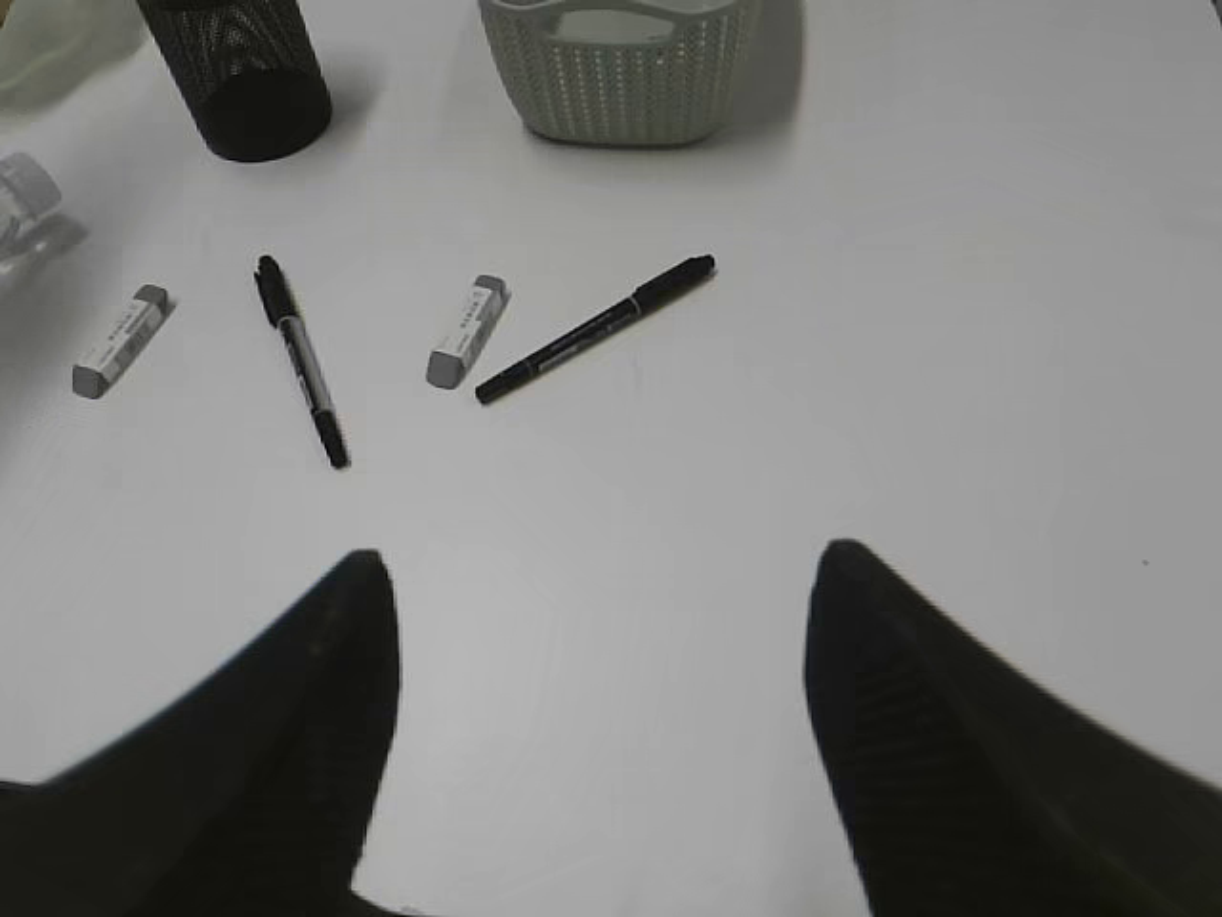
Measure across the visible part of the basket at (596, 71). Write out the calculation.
True span ≈ 12.8 cm
Edge pixels: (499, 72), (741, 72)
Span in the image = 741 - 499 = 242 px
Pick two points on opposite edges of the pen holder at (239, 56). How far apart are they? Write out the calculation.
True span ≈ 7.6 cm
Edge pixels: (181, 92), (308, 35)
Span in the image = sqrt((308 - 181)^2 + (92 - 35)^2) = 139 px
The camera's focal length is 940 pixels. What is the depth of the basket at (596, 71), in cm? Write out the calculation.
Depth = focal length * true span / span in the image = 940 * 12.8 / 242 = 49.7 cm
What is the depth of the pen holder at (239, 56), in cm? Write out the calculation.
Depth = focal length * true span / span in the image = 940 * 7.6 / 139 = 51.4 cm
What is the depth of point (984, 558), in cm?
37.2
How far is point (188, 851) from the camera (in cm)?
6.4
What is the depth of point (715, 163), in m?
0.516
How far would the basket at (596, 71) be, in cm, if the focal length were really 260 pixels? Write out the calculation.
Depth = focal length * true span / span in the image = 260 * 12.8 / 242 = 13.8 cm
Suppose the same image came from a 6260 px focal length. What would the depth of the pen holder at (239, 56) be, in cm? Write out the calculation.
Depth = focal length * true span / span in the image = 6260 * 7.6 / 139 = 342.3 cm
